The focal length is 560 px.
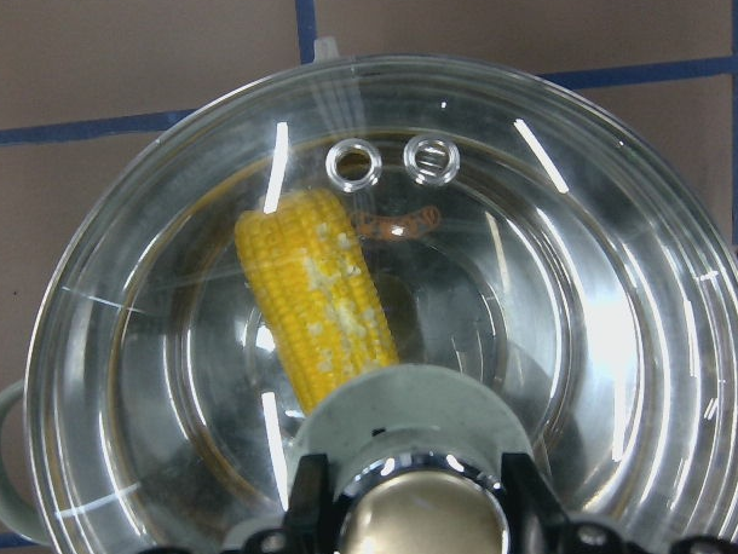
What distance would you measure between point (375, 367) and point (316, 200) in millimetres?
73

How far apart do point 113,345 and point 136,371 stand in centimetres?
1.8

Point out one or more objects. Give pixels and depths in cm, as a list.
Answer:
- knob [421, 524]: 12.5 cm

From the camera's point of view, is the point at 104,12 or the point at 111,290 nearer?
the point at 111,290

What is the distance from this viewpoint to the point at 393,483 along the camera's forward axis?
126mm

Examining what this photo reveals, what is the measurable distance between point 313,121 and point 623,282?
132mm

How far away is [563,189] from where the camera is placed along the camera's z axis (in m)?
0.206

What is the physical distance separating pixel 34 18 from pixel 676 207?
0.321m

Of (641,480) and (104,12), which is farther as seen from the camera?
(104,12)

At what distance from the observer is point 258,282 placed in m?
0.227

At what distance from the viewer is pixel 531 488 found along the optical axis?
13.3 cm

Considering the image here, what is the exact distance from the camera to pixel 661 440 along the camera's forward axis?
0.684ft

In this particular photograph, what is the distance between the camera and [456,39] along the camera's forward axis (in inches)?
11.82

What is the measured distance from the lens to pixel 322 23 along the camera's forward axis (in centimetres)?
29.8

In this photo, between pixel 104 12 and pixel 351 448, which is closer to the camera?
pixel 351 448

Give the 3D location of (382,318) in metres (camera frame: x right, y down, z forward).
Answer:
(0.006, 0.018, 0.241)

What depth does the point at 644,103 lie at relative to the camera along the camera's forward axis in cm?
30.6

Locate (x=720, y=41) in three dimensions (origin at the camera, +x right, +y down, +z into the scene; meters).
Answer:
(0.193, -0.129, 0.302)
